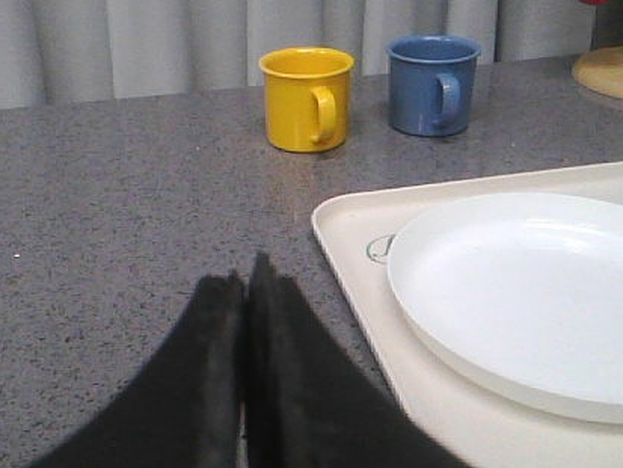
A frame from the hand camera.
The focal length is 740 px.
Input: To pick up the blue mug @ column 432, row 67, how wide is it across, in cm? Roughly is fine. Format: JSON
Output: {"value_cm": 7}
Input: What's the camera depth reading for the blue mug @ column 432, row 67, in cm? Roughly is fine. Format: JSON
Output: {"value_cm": 58}
